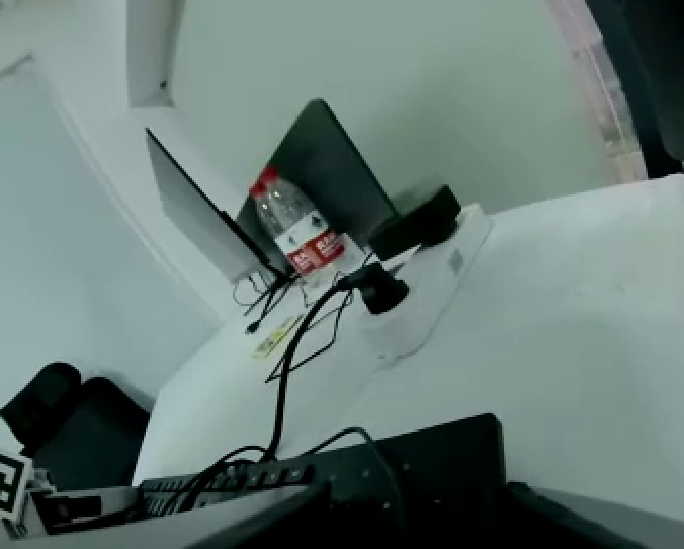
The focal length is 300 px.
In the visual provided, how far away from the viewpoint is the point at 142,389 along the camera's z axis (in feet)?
3.601

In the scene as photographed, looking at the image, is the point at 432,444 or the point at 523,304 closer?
the point at 432,444

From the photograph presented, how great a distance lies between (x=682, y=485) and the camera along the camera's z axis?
4.0 cm

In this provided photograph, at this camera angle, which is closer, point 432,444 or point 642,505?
point 642,505

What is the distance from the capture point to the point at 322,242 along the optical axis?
0.536 metres

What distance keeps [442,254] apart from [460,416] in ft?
0.506

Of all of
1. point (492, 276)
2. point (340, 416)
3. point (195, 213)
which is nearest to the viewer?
point (340, 416)

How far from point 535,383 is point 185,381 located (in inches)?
35.49

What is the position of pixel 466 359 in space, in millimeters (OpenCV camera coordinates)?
(72, 49, 163)

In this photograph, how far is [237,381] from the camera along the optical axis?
17.54 inches

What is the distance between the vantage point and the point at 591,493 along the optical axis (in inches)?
2.42

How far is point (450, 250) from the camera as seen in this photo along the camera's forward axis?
25.7 centimetres

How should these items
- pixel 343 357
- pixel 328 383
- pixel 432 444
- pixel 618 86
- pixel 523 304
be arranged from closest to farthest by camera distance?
pixel 432 444 → pixel 523 304 → pixel 328 383 → pixel 343 357 → pixel 618 86

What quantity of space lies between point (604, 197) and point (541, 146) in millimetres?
251

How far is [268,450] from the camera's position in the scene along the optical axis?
20.9 cm

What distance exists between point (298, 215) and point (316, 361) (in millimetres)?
294

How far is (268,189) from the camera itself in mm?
537

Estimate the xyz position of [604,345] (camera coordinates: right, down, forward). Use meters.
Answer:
(0.119, 0.029, 0.104)

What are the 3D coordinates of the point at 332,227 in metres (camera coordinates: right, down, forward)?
(-0.018, -0.087, 0.587)

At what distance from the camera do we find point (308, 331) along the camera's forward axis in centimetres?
40.8

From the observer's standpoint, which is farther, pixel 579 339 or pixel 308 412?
pixel 308 412

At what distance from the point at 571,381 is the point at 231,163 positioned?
1298 millimetres

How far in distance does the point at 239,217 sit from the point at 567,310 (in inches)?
34.72
